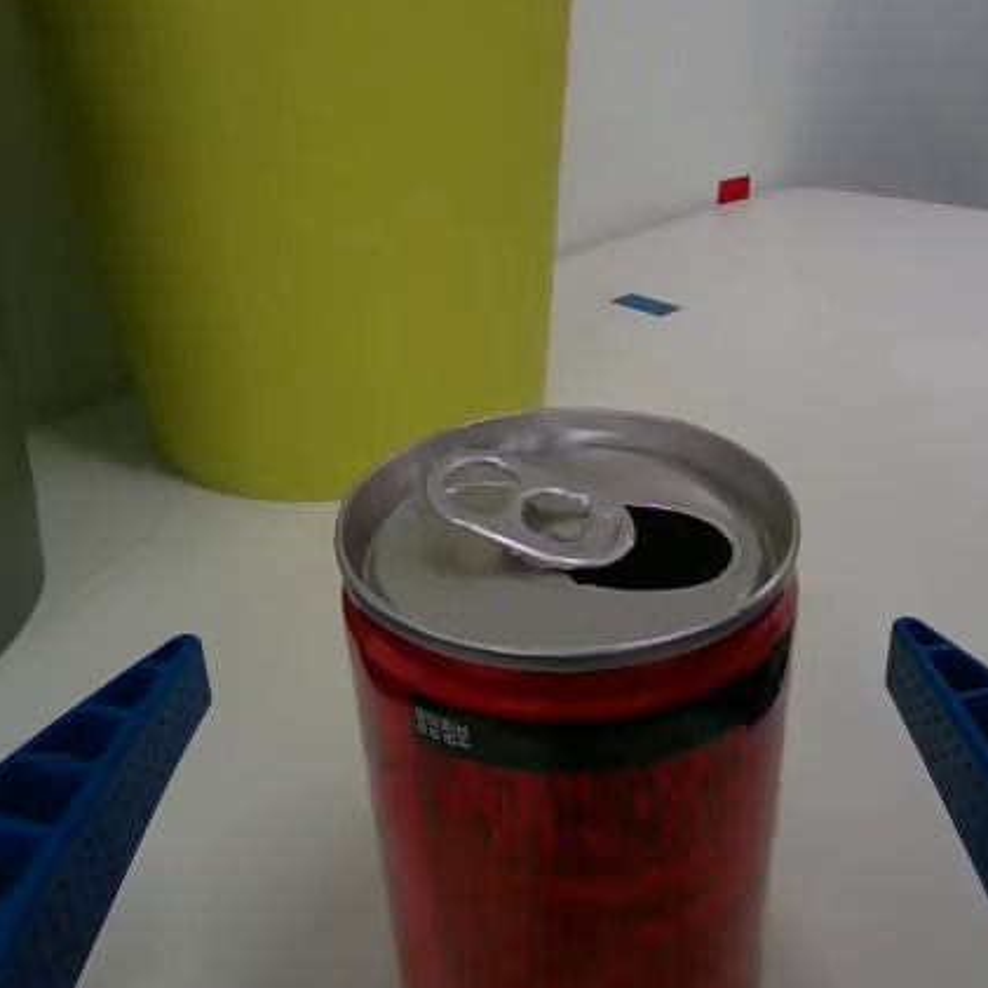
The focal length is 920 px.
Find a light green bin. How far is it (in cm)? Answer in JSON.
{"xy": [303, 83], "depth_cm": 25.4}
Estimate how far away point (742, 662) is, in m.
0.09
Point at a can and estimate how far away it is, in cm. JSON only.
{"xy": [573, 766], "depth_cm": 8.7}
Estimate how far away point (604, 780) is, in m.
0.09
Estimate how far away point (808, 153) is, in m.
0.77
